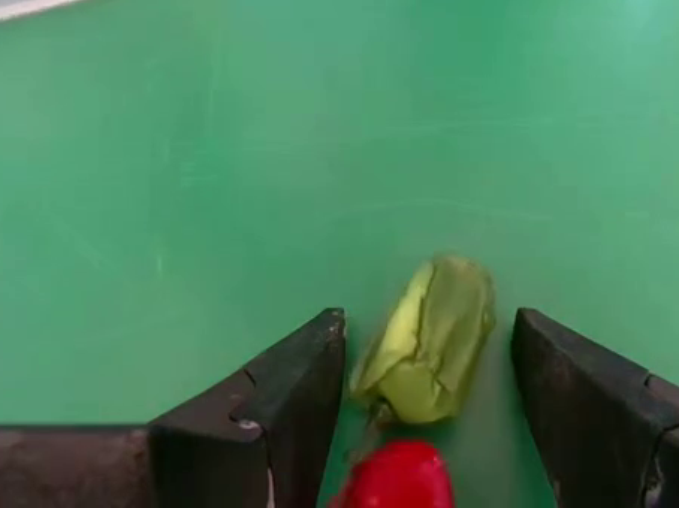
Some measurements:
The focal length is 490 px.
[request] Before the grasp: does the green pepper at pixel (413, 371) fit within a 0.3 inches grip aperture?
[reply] no
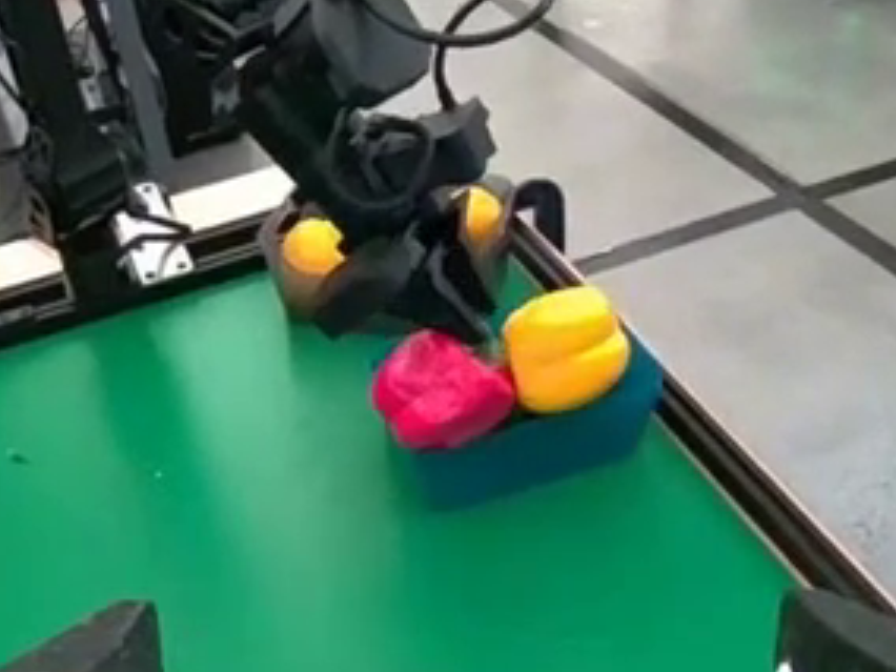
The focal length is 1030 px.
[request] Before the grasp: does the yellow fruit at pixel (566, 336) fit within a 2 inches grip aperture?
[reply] no
